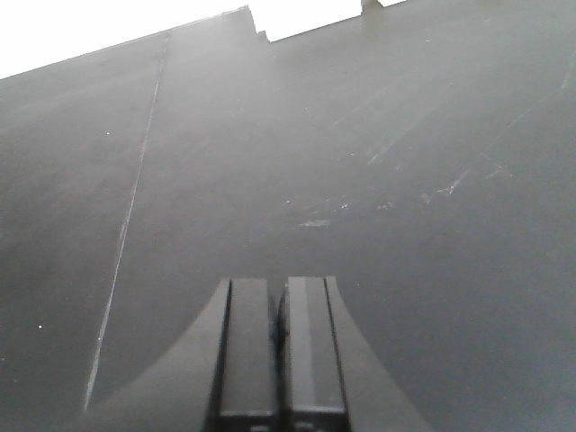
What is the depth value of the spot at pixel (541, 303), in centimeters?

Roughly 22.2 centimeters.

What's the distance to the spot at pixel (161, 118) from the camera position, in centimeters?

Maybe 50.5 centimeters.

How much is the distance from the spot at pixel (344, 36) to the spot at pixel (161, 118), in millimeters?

My estimate is 248 millimeters.

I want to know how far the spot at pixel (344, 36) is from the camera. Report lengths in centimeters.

It's 55.7 centimeters away.

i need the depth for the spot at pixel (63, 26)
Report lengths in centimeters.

It's roughly 75.2 centimeters from the lens.

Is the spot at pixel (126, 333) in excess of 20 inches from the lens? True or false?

False

